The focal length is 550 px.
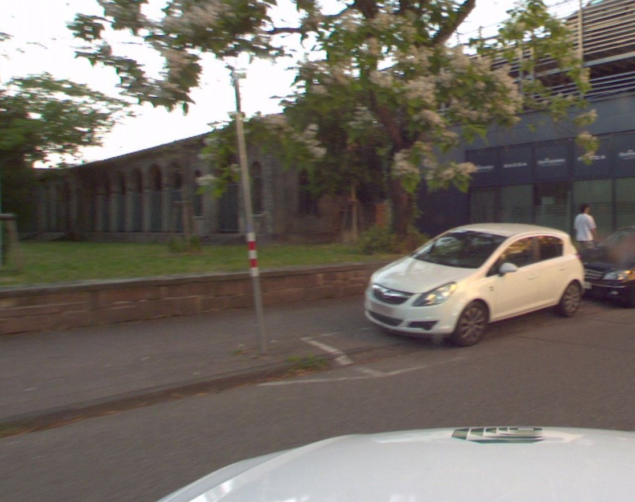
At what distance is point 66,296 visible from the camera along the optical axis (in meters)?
8.84

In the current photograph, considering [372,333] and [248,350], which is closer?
[248,350]

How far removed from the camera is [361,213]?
26838 mm

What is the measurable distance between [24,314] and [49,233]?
5189 centimetres

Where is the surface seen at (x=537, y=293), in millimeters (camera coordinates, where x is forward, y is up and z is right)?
(7960, -679, 3347)

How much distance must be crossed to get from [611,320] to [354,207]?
50.0ft

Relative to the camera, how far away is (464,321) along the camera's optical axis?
716cm

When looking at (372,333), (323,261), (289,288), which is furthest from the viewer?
(323,261)

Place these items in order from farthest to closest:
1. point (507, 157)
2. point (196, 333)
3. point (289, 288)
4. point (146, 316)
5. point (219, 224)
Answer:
1. point (219, 224)
2. point (507, 157)
3. point (289, 288)
4. point (146, 316)
5. point (196, 333)

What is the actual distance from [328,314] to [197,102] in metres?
3.77

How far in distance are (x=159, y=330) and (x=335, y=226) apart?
1981 cm

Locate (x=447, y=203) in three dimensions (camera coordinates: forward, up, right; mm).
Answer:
(24345, 2102, 5884)

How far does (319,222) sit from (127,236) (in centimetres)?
1813

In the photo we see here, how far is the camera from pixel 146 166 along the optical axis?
38.4 meters

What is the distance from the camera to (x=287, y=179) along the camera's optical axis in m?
26.5

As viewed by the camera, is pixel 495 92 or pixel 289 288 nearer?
pixel 495 92

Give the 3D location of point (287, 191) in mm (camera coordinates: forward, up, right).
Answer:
(26507, 2706, -1031)

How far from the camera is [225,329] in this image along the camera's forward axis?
8381mm

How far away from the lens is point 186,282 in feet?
31.2

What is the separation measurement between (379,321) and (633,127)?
14.3m

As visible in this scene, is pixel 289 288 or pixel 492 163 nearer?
pixel 289 288

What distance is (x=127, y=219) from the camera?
41571 mm

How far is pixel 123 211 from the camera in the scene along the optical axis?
4284 centimetres
